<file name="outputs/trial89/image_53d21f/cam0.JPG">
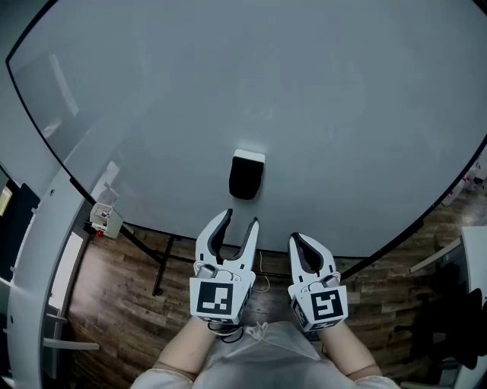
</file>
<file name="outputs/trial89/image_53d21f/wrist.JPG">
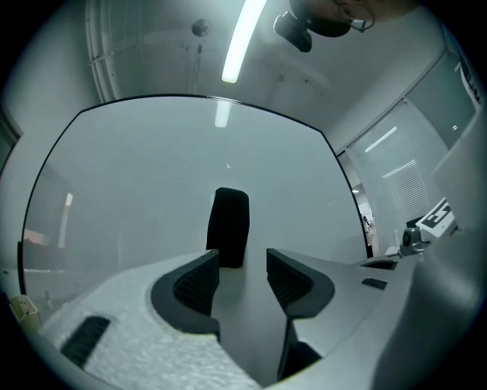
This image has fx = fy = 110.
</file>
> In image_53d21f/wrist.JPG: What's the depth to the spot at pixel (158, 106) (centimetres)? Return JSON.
{"estimate_cm": 23.5}
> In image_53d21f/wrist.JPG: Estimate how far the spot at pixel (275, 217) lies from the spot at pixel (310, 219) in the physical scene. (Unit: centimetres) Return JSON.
{"estimate_cm": 9.7}
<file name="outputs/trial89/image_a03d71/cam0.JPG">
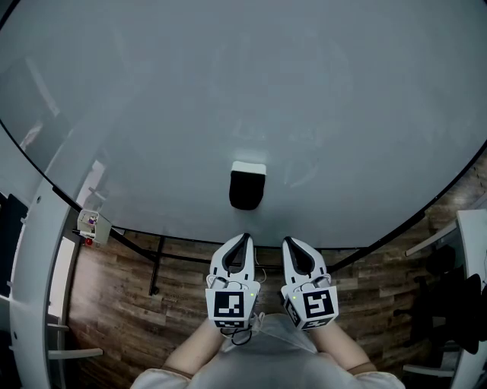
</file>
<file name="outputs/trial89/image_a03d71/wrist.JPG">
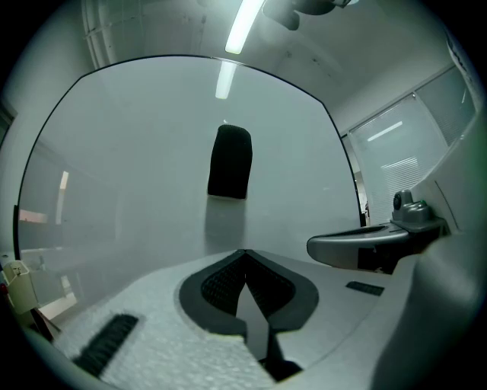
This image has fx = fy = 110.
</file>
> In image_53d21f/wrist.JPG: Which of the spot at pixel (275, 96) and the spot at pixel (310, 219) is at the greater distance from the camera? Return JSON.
{"estimate": "spot at pixel (275, 96)"}
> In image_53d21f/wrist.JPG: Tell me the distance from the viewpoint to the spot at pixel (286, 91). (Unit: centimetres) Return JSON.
{"estimate_cm": 157.0}
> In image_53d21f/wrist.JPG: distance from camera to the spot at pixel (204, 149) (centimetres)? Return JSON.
{"estimate_cm": 22.2}
